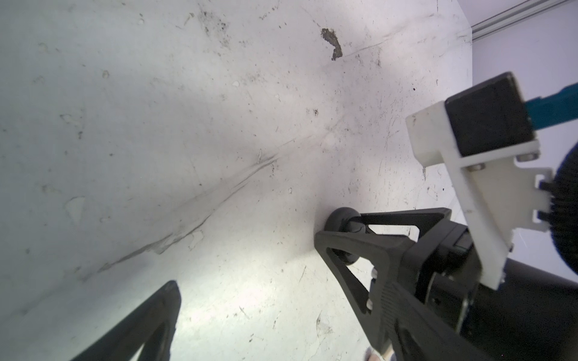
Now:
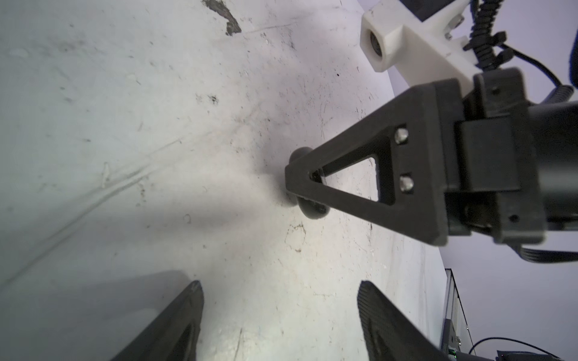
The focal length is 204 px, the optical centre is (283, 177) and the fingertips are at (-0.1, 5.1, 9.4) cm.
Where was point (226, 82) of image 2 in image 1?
[325, 99]
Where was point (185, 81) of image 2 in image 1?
[302, 99]
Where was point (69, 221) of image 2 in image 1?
[244, 178]
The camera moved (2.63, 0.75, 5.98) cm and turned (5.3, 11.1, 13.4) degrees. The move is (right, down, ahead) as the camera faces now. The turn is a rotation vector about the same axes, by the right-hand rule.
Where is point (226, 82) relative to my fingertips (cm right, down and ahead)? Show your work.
Same point in image 1: (325, 99)
Lens distortion: small
With the camera's turn undone = (325, 99) rotated by (-5.3, -11.1, -13.4) degrees = (268, 118)
Shift in x = 268 − 226 = 42 px
Pixels from centre = 268 − 283 = -15 px
Depth = (focal length × move right − pixels from centre × move ahead) / shift = (204 × 2.63 − (-15) × 5.98) / 42 = (536.52 − (-89.7)) / 42 = 626.22 / 42 = 14.9 cm
Right of the camera ≈ -4.2 cm
Down from the camera ≈ -6.5 cm
Offset = (right, down, depth) − fingertips = (-4.2, -6.5, 14.9) − (-0.1, 5.1, 9.4) = (-4.1, -11.6, 5.5) cm
Between the fingers? no
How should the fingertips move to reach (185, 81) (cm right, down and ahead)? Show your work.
Same point in image 1: (302, 99)
Lens distortion: small
With the camera's turn undone = (302, 99) rotated by (-5.3, -11.1, -13.4) degrees = (247, 122)
Shift in x = 247 − 185 = 62 px
Pixels from centre = 247 − 283 = -36 px
Depth = (focal length × move right − pixels from centre × move ahead) / shift = (204 × 2.63 − (-36) × 5.98) / 62 = (536.52 − (-215.28)) / 62 = 751.8 / 62 = 12.1 cm
Right of the camera ≈ -5.8 cm
Down from the camera ≈ -5.3 cm
Offset = (right, down, depth) − fingertips = (-5.8, -5.3, 12.1) − (-0.1, 5.1, 9.4) = (-5.7, -10.4, 2.7) cm
Between the fingers? no
